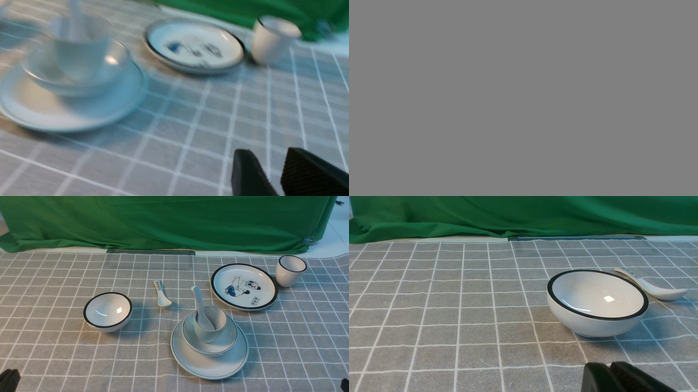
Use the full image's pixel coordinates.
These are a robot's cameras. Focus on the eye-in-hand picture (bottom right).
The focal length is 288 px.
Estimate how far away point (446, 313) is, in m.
0.394
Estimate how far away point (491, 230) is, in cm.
61.5
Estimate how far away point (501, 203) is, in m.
0.579
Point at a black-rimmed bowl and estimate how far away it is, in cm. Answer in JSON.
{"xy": [598, 302], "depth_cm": 37.1}
